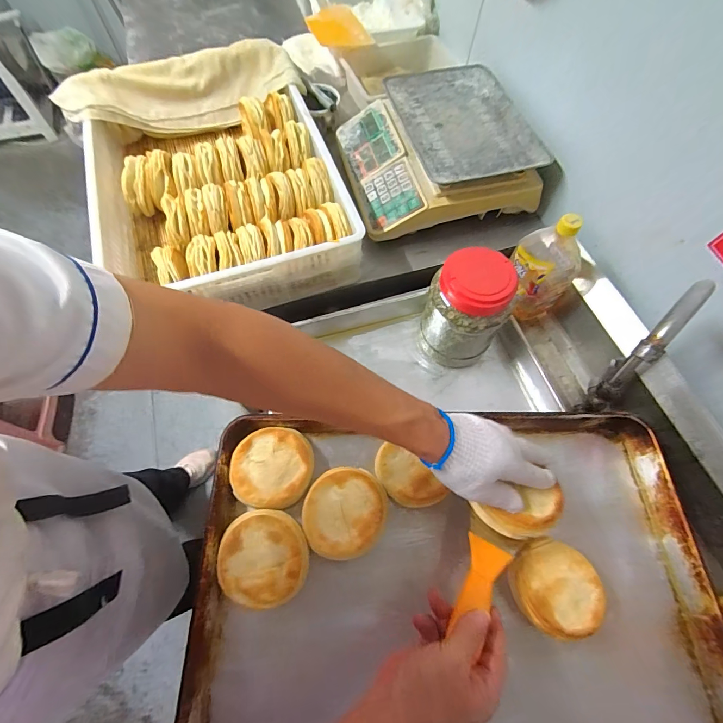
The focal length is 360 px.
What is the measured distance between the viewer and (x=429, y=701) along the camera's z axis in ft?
0.96

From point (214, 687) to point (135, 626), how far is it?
35.2 centimetres

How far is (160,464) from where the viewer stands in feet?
4.26

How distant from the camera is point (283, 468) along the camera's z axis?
19.36 inches

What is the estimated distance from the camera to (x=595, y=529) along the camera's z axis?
49.5 centimetres

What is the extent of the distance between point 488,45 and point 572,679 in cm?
123.6

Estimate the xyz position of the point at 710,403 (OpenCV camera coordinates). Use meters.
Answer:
(0.517, 0.062, 0.536)

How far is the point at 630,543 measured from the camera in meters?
0.49

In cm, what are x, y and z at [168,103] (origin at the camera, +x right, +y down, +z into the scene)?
(-43.6, -58.3, 81.6)

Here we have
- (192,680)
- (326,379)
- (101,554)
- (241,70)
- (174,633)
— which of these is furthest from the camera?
(174,633)

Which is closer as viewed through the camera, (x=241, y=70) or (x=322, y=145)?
(x=322, y=145)

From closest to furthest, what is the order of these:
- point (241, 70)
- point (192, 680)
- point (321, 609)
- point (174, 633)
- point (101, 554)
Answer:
point (192, 680)
point (321, 609)
point (101, 554)
point (241, 70)
point (174, 633)

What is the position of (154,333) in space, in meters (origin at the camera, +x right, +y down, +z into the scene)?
(-0.146, -0.020, 0.256)

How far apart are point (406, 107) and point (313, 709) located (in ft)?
3.30

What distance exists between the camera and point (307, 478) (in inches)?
19.21

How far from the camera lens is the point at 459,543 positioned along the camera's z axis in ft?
1.56

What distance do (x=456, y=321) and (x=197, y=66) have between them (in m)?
0.84

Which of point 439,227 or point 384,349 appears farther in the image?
point 439,227

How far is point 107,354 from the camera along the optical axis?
0.725 ft

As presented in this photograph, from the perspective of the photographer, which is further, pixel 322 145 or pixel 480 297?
pixel 322 145

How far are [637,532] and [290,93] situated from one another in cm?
100.4

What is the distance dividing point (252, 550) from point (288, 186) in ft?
1.89

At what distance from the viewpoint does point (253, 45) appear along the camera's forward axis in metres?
0.83
